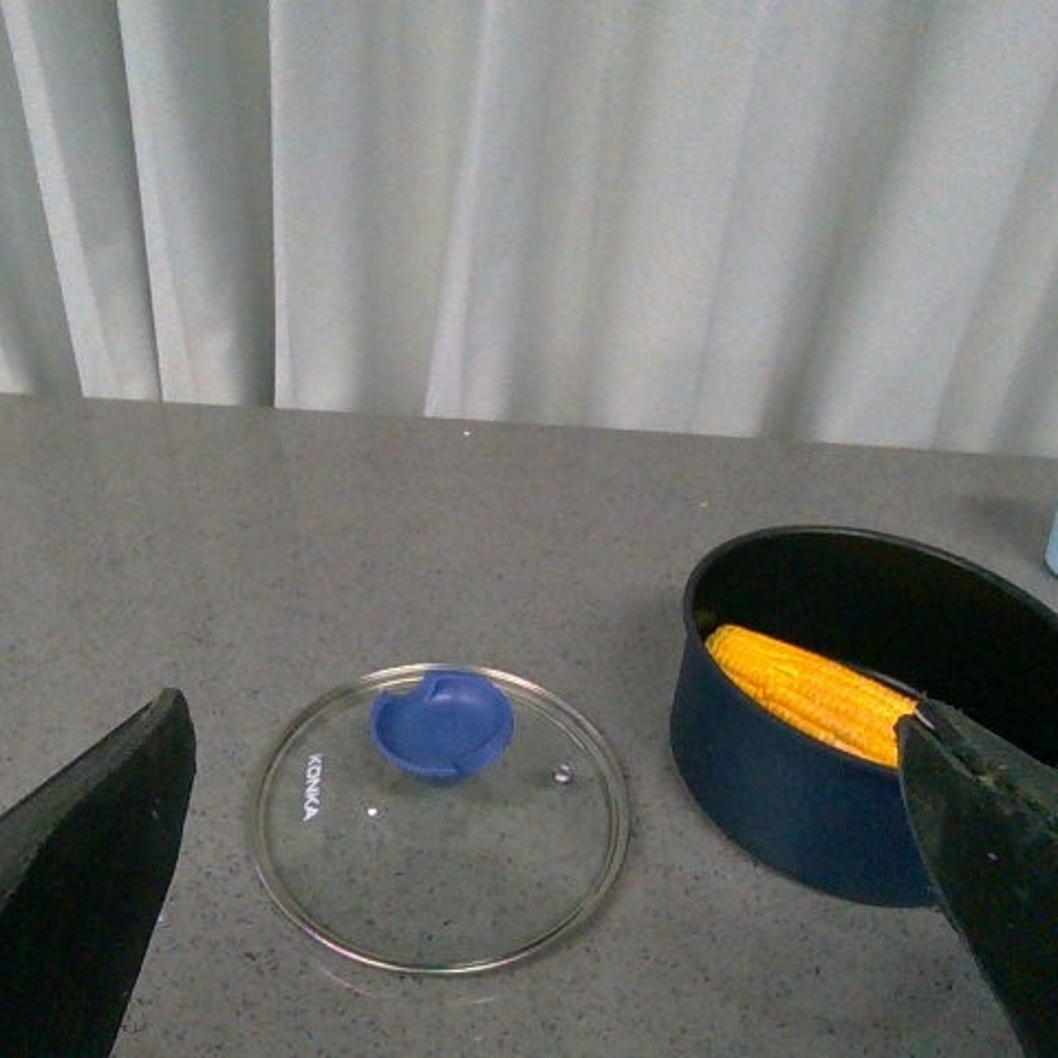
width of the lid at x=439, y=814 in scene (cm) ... 17
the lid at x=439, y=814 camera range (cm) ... 39
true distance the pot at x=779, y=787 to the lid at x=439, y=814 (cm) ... 14
